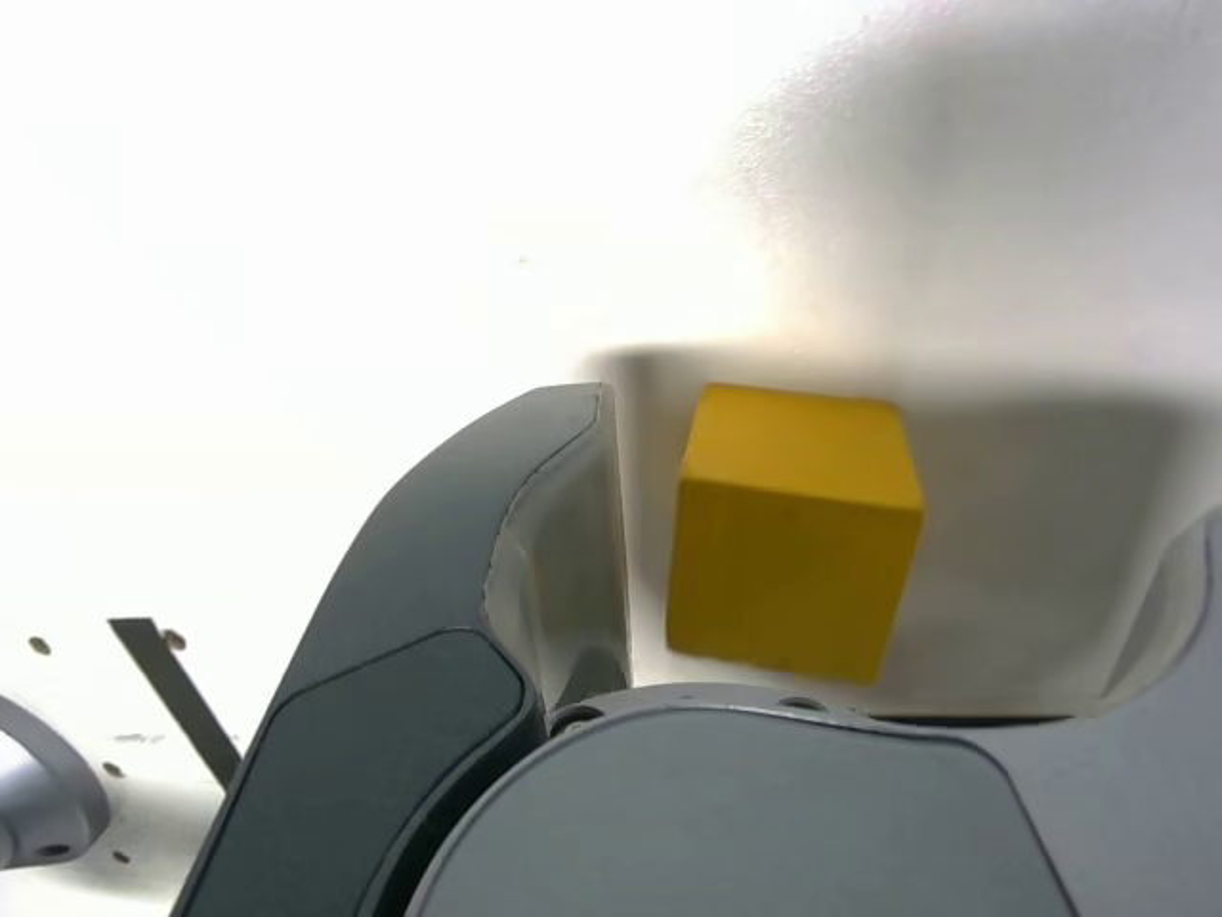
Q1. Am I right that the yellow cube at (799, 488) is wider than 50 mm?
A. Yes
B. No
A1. B

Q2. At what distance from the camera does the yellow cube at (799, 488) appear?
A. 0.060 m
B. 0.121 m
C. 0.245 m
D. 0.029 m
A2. B

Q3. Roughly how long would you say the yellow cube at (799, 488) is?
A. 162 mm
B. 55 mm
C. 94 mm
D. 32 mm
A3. B

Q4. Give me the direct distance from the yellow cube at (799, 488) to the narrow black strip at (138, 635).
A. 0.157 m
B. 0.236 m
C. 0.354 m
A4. B

